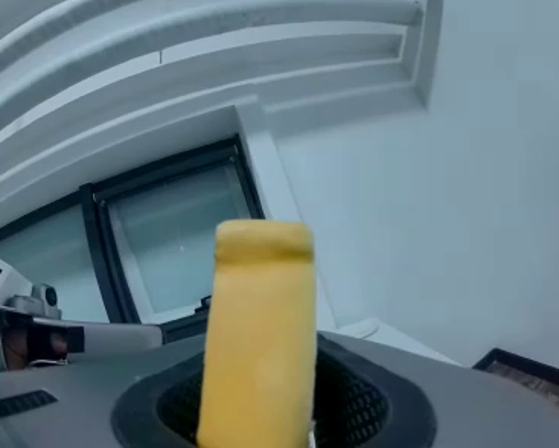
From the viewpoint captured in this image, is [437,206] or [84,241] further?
[84,241]

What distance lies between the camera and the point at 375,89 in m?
1.039

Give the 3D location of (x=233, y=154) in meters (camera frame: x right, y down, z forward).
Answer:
(-0.242, -0.368, 1.179)

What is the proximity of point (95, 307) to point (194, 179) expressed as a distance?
95.6 cm

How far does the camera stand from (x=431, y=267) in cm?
94.2

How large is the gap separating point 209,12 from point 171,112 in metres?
0.435

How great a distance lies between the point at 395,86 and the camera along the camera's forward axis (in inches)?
41.48

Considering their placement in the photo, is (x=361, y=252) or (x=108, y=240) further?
(x=108, y=240)

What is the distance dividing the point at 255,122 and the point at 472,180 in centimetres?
103.7

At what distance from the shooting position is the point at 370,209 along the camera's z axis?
96.2 centimetres

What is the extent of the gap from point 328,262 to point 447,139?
0.865m

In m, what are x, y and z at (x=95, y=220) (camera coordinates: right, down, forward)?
(-1.003, -0.021, 1.053)

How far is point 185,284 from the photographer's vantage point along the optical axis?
45.52 inches

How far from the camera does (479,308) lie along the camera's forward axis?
2.856ft

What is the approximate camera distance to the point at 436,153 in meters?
1.024

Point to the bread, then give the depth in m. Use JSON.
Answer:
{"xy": [262, 293], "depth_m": 0.074}

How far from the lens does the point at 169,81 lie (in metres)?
0.909

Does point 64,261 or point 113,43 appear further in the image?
point 64,261
